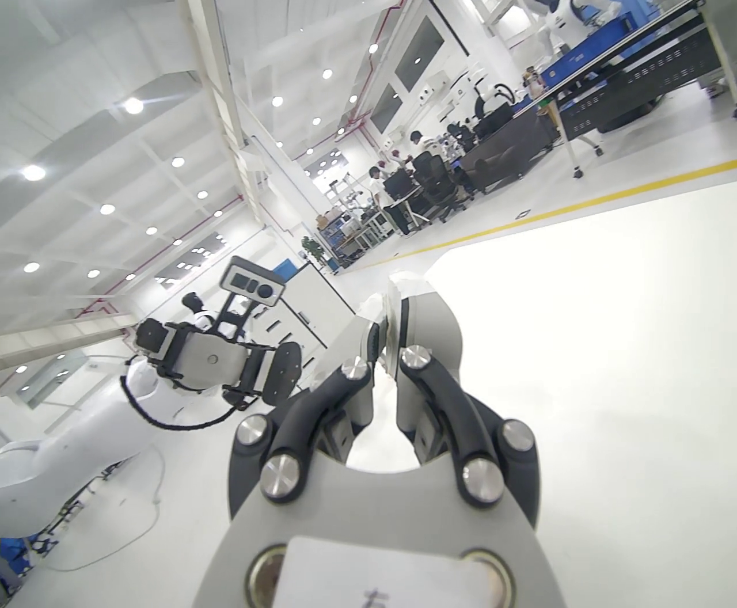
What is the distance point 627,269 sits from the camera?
0.885 feet

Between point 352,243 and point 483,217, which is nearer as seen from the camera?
point 483,217

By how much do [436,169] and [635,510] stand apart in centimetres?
414.5

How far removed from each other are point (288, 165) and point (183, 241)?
3060 millimetres

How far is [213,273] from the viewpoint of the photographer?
583.1cm

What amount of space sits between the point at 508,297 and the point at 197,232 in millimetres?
6915

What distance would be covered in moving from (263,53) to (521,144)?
354.4 cm

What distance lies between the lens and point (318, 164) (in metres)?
6.079

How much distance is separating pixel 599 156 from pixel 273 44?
4.075 metres

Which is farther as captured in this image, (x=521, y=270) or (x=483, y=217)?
(x=483, y=217)

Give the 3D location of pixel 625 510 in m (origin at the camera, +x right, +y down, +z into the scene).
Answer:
(0.137, 0.122, 0.135)

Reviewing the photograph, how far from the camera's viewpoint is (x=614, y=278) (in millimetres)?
272

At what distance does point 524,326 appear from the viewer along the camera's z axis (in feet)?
1.015

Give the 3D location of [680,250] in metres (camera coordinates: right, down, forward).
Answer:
(0.286, -0.032, 0.240)

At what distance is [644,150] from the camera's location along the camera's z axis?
189.0 centimetres

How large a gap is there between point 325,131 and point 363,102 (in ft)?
3.460

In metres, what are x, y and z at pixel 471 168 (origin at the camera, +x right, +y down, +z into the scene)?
(1.330, -1.580, 3.689)

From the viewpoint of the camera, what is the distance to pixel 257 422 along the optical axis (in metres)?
0.070

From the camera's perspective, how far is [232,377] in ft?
0.846

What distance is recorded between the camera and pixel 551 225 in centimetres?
44.3

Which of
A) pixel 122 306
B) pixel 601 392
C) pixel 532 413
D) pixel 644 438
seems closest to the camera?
pixel 644 438

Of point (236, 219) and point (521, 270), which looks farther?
point (236, 219)

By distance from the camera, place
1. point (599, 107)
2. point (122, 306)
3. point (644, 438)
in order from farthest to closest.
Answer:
point (122, 306) > point (599, 107) > point (644, 438)
